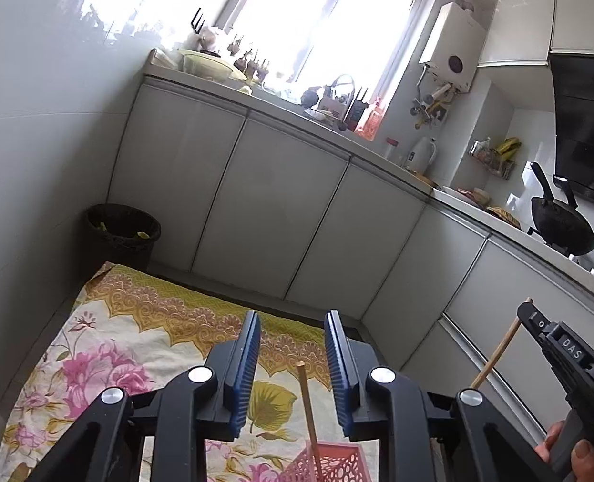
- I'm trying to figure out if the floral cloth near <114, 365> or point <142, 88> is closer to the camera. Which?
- the floral cloth near <114, 365>
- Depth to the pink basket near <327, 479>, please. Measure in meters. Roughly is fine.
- 0.29 meters
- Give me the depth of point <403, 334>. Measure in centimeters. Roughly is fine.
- 106 centimeters
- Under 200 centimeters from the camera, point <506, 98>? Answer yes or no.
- yes
